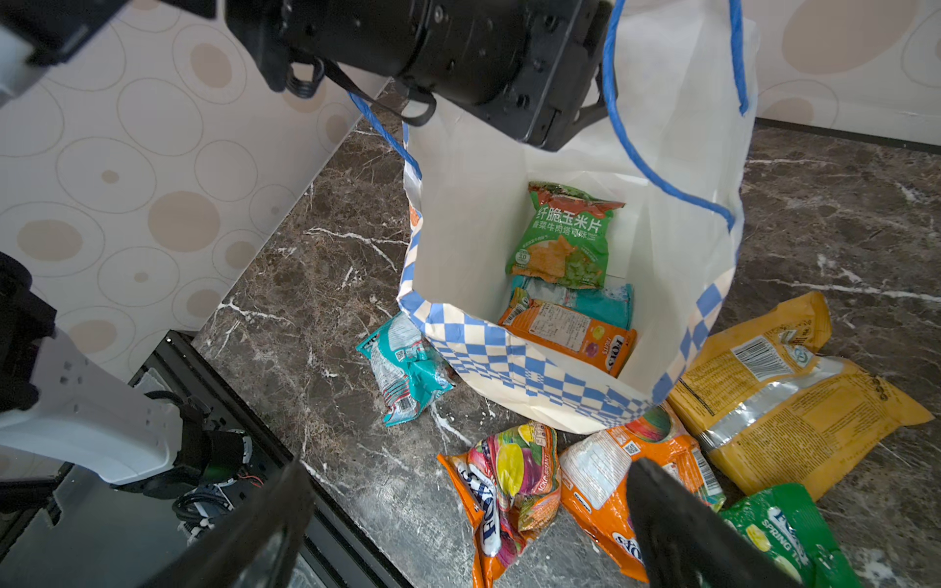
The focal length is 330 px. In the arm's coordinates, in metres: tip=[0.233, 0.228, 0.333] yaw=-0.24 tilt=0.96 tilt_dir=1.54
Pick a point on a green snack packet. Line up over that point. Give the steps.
Green snack packet: pixel (560, 254)
Going straight down, the gripper lands at: (544, 474)
Gap right in the picture ≈ 0.041 m
Gap up in the picture ≈ 0.245 m
Picture right, in the arm's axes = (cos(yaw), sin(yaw)) = (cos(-0.24), sin(-0.24)) = (0.971, -0.238)
Picture up, in the arm's axes = (-sin(yaw), cos(yaw)) = (0.238, 0.971)
Move = gap right * picture right + gap up * picture up = 0.041 * (0.971, -0.238) + 0.245 * (0.238, 0.971) = (0.098, 0.228) m
New position = tip + move = (0.233, 0.228) + (0.098, 0.228) = (0.331, 0.456) m
Distance to move = sqrt(0.098^2 + 0.228^2) = 0.248 m
Lined up before the move (within 0.02 m)? 0.248 >= 0.02, so no
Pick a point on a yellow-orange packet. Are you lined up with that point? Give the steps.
Yellow-orange packet: pixel (540, 321)
Going straight down, the gripper lands at: (544, 474)
Gap right in the picture ≈ 0.009 m
Gap up in the picture ≈ 0.150 m
Picture right, in the arm's axes = (cos(yaw), sin(yaw)) = (cos(-0.24), sin(-0.24)) = (0.971, -0.238)
Picture up, in the arm's axes = (-sin(yaw), cos(yaw)) = (0.238, 0.971)
Move = gap right * picture right + gap up * picture up = 0.009 * (0.971, -0.238) + 0.150 * (0.238, 0.971) = (0.044, 0.144) m
New position = tip + move = (0.233, 0.228) + (0.044, 0.144) = (0.277, 0.372) m
Distance to move = sqrt(0.044^2 + 0.144^2) = 0.151 m
Lined up (within 0.02 m)? 0.151 >= 0.02, so no
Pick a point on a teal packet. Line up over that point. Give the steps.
Teal packet: pixel (413, 372)
Going straight down, the gripper lands at: (544, 474)
Gap right in the picture ≈ -0.147 m
Gap up in the picture ≈ 0.101 m
Picture right, in the arm's axes = (cos(yaw), sin(yaw)) = (cos(-0.24), sin(-0.24)) = (0.971, -0.238)
Picture up, in the arm's axes = (-sin(yaw), cos(yaw)) = (0.238, 0.971)
Move = gap right * picture right + gap up * picture up = -0.147 * (0.971, -0.238) + 0.101 * (0.238, 0.971) = (-0.119, 0.133) m
New position = tip + move = (0.233, 0.228) + (-0.119, 0.133) = (0.114, 0.361) m
Distance to move = sqrt((-0.119)^2 + 0.133^2) = 0.178 m
Lined up before the move (within 0.02 m)? 0.178 >= 0.02, so no
